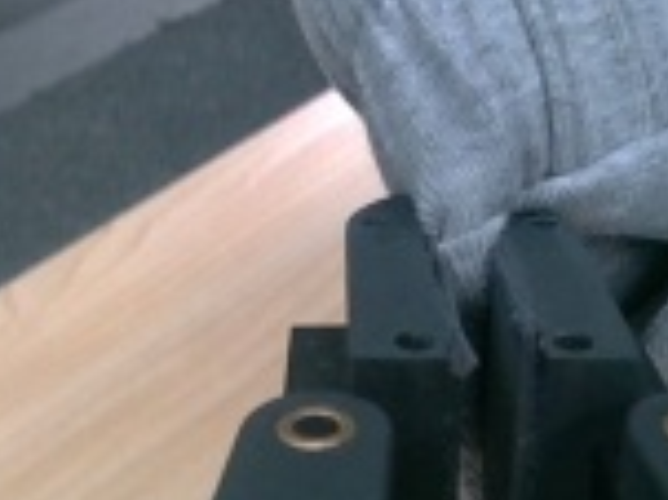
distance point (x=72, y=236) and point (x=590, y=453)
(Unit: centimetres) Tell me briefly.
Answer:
My estimate is 127.5 centimetres.
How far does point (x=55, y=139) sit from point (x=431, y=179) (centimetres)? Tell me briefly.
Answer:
It comes to 140.4 centimetres.
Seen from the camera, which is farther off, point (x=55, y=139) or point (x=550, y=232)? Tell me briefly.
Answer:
Point (x=55, y=139) sits farther back.
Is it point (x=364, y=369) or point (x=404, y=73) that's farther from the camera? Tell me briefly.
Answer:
My answer is point (x=404, y=73).
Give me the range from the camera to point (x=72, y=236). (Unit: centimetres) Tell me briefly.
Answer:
About 130.0 centimetres from the camera.
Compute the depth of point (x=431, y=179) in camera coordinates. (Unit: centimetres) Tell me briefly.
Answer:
11.5 centimetres from the camera.
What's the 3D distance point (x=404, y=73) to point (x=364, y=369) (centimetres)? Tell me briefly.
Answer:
That's roughly 4.6 centimetres.
